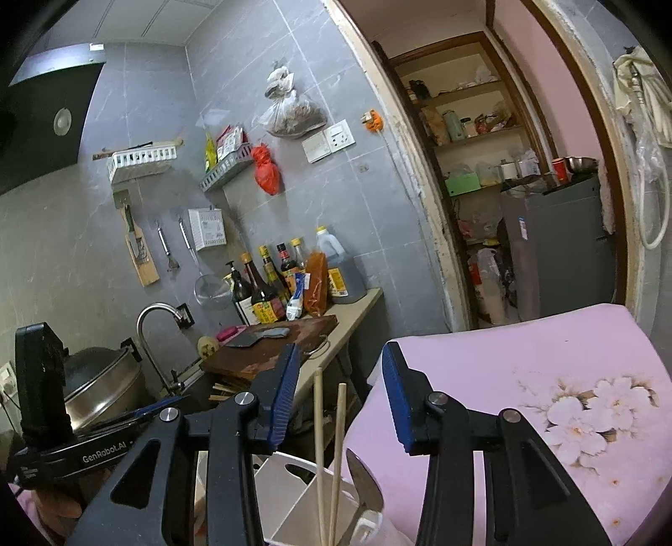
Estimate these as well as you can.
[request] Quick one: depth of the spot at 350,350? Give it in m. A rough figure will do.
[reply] 1.00
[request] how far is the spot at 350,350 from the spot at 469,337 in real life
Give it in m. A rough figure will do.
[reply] 0.65
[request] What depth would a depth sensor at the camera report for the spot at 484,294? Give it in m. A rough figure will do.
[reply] 1.50
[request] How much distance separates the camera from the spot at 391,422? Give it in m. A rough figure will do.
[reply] 0.32
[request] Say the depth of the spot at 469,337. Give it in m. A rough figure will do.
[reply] 0.41
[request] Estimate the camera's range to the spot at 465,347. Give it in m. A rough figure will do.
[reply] 0.39
